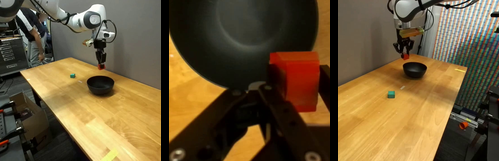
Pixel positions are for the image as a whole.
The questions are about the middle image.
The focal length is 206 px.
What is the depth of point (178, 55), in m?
0.335
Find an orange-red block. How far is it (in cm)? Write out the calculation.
Location: (302, 84)
Edges: (271, 81), (319, 81)
Apparent size = 319 - 271 = 48 px
Real size ~ 3.3 cm
Distance = focal length * real size / apparent size = 206 * 3.3 / 48 = 14.2 cm
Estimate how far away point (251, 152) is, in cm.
38.5
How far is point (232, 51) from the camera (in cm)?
29.5
